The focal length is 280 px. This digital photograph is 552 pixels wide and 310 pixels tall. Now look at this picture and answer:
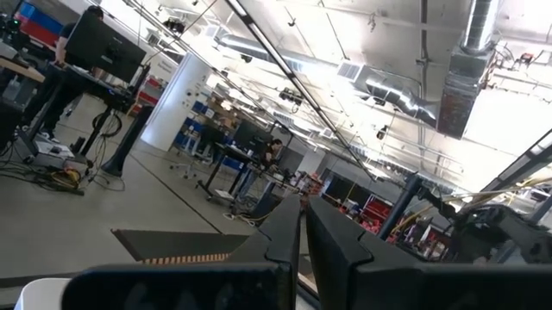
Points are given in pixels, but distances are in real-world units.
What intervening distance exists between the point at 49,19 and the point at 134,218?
2399 mm

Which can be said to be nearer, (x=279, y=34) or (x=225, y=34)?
(x=279, y=34)

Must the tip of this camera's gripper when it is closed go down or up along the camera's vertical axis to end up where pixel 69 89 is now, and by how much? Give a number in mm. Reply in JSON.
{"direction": "up", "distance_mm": 714}

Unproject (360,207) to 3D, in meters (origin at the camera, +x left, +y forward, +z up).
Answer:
(-1.586, 5.423, -0.980)

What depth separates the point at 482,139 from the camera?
399.4 centimetres

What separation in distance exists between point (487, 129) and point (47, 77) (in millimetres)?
5186

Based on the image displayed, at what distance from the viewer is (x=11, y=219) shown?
5.962ft

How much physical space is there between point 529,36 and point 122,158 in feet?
14.777

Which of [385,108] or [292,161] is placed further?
[292,161]

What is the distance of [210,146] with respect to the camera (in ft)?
17.355

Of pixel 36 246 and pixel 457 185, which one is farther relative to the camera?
pixel 457 185

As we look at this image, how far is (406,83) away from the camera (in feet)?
12.887

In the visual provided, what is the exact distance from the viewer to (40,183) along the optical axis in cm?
242.5

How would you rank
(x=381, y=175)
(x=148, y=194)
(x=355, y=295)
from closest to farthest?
(x=355, y=295)
(x=148, y=194)
(x=381, y=175)

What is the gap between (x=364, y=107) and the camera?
5136mm

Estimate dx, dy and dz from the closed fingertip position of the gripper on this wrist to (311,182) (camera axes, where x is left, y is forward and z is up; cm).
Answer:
(-64.6, 540.9, -48.2)

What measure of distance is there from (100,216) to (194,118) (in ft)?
12.449

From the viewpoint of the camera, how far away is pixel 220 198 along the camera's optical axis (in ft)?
16.009

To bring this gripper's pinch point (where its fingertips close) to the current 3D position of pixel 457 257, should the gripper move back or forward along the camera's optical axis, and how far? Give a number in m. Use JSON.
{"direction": "forward", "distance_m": 0.544}

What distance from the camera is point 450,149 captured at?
181.75 inches

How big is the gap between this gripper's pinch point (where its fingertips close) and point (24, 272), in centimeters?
202.7

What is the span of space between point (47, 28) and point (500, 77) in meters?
4.947

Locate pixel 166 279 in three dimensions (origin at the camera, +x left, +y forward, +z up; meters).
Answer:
(0.014, 0.035, -0.015)

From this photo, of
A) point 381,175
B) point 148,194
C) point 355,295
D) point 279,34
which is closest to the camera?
point 355,295

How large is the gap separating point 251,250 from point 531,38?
3.507 m

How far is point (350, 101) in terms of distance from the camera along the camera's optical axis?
5212 millimetres

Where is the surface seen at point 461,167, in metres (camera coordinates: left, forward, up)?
(-3.238, 4.911, -0.175)
